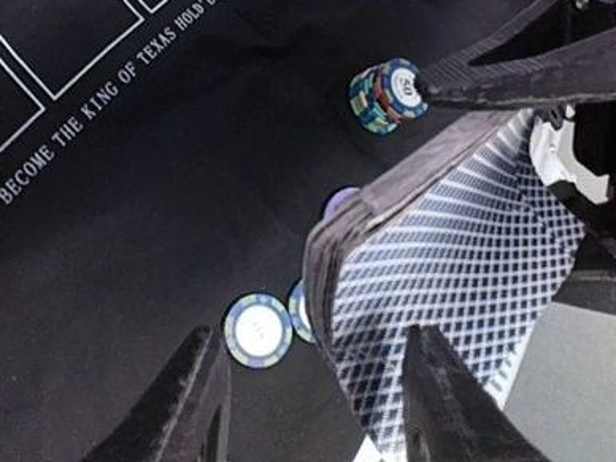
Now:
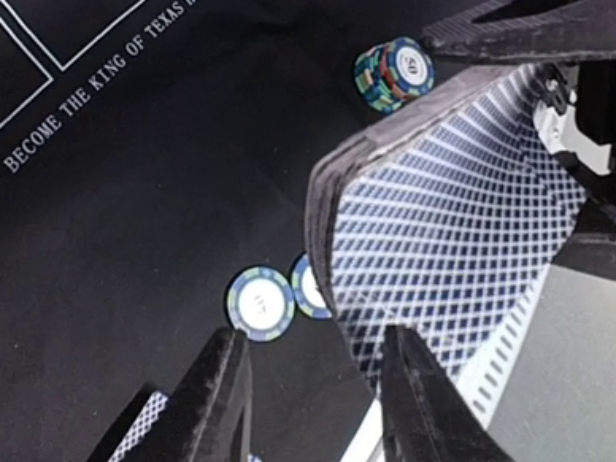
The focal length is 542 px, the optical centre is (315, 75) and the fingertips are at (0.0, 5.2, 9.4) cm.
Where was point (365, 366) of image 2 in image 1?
[366, 419]
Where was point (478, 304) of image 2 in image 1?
[478, 349]
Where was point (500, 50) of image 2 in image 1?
[498, 95]
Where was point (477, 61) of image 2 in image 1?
[474, 106]
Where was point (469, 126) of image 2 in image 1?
[467, 176]
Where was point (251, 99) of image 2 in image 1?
[245, 124]
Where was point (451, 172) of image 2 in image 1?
[449, 221]
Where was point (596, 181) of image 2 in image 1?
[594, 212]
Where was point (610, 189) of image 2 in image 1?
[609, 221]
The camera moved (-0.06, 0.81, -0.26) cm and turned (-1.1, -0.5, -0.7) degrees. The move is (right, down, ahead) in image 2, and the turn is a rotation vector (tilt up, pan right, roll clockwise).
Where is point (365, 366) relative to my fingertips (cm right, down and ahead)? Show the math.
Same point in image 1: (366, 419)
Lens distortion: too large to triangulate
Depth by eye ≈ 9.5 cm
Right of the camera ≈ 1.0 cm
Down from the camera ≈ 5.7 cm
From the fingertips = (right, down, depth) − fingertips = (1.0, 5.7, 9.5) − (0.0, 5.2, 9.4) = (1.0, 0.5, 0.1) cm
Between the fingers? yes
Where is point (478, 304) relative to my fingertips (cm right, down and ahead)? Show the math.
Same point in image 1: (478, 349)
Lens distortion: too large to triangulate
Depth by eye ≈ 11.2 cm
Right of the camera ≈ 3.7 cm
Down from the camera ≈ 5.2 cm
From the fingertips = (right, down, depth) − fingertips = (3.7, 5.2, 11.2) − (0.0, 5.2, 9.4) = (3.7, 0.0, 1.8) cm
Between the fingers? no
